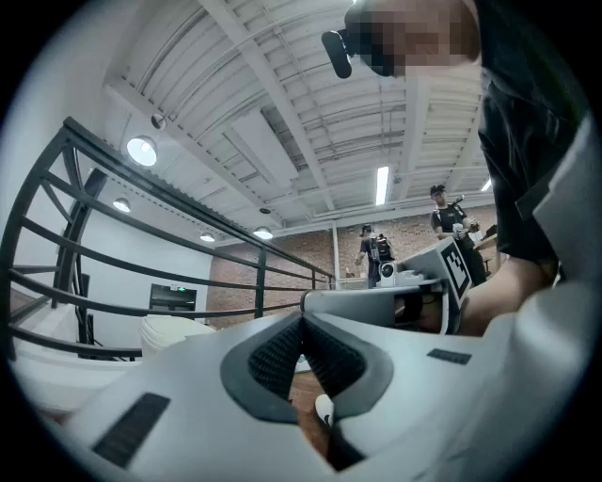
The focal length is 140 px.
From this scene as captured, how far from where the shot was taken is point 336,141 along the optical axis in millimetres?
2504

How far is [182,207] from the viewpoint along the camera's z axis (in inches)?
26.27

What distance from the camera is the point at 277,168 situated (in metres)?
2.75

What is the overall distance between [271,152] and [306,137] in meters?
0.69

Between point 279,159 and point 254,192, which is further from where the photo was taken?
point 254,192

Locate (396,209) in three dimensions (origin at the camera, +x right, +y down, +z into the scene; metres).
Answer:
(3.105, -0.962, 4.071)

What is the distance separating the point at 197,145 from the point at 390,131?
397.1 centimetres

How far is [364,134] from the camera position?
7.457 ft

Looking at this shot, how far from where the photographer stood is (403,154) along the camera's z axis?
2.42 m

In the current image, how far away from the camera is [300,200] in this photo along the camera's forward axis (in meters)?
4.04

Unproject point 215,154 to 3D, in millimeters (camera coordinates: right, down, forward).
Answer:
(-1932, -1914, 2669)

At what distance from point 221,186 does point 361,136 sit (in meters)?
3.80

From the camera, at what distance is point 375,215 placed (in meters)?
4.29

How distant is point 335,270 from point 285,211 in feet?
8.37

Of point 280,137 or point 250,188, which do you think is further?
point 250,188

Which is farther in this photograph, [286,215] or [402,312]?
[286,215]

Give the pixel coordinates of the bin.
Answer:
(169,331)

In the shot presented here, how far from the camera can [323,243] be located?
15.465 feet
